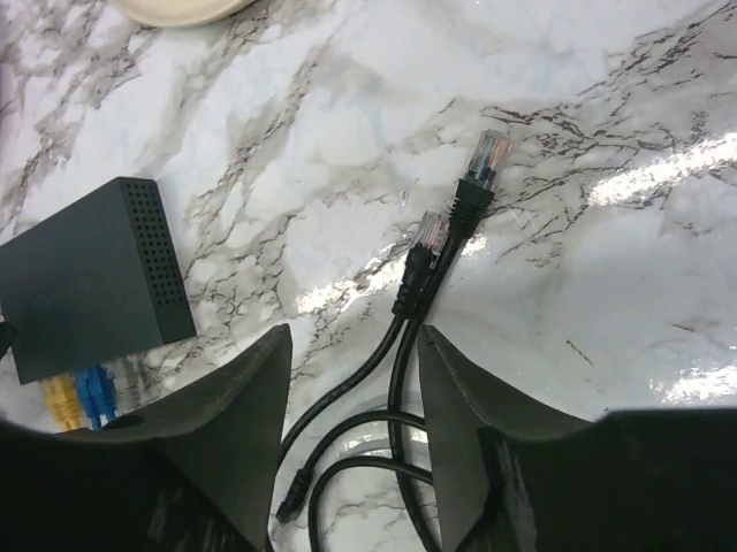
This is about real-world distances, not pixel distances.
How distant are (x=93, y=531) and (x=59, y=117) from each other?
352 mm

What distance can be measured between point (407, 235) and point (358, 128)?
5.6 centimetres

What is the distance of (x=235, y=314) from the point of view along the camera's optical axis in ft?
0.847

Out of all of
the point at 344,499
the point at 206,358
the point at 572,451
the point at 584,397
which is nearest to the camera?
the point at 572,451

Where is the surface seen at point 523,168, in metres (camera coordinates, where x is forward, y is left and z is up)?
(0.183, -0.062, 0.045)

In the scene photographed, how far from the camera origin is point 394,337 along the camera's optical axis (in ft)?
0.695

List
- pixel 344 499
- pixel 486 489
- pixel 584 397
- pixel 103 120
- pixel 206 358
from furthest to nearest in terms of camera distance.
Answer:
pixel 103 120
pixel 206 358
pixel 344 499
pixel 584 397
pixel 486 489

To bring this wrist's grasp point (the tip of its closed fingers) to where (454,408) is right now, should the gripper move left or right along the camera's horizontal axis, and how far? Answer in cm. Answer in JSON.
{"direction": "right", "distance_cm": 2.2}

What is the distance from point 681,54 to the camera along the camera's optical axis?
15.7 centimetres

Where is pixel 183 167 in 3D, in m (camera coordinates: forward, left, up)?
(0.265, 0.111, 0.066)

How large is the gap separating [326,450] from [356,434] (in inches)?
0.87

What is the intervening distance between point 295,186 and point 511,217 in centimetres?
10.9

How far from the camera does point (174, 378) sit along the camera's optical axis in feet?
0.938

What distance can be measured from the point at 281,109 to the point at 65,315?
196mm

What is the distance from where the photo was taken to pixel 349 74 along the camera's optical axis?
213 millimetres

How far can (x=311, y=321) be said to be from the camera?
0.773ft

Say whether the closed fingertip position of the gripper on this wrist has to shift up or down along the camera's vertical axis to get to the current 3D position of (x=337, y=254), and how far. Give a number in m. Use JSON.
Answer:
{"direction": "up", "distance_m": 0.031}

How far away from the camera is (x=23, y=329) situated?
12.26 inches

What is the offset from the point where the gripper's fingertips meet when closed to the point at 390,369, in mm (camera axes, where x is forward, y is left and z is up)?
(69, -15, -24)

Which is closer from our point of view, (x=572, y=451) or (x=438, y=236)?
(x=572, y=451)

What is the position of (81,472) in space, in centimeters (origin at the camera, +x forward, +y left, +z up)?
(4.6, 3.0, -2.0)

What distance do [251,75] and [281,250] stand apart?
0.094m

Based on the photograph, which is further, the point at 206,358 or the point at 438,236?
the point at 206,358

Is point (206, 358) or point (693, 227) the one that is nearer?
point (693, 227)

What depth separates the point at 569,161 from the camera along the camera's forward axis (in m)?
0.175

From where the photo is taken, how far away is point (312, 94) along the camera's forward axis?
223mm

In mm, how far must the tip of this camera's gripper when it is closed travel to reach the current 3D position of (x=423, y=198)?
83
